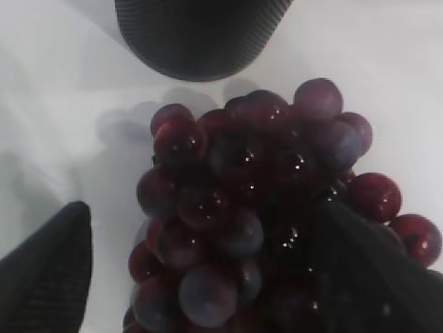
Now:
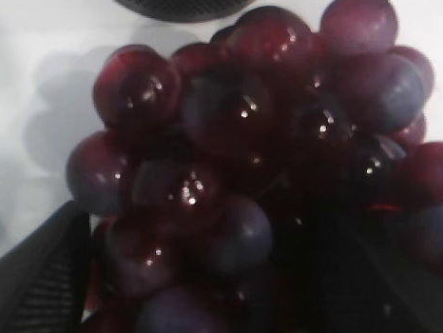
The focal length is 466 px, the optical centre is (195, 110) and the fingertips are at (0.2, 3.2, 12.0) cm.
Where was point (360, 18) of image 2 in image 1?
[318, 96]
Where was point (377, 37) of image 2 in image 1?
[329, 109]
